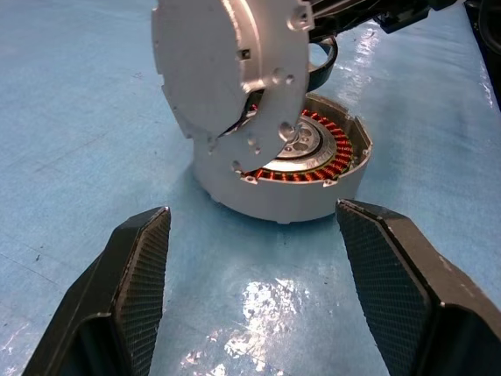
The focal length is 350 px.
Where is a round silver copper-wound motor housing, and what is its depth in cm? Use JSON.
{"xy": [317, 170], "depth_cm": 15.7}
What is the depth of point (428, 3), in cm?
15.1
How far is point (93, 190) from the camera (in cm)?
18.7
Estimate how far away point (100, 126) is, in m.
0.23
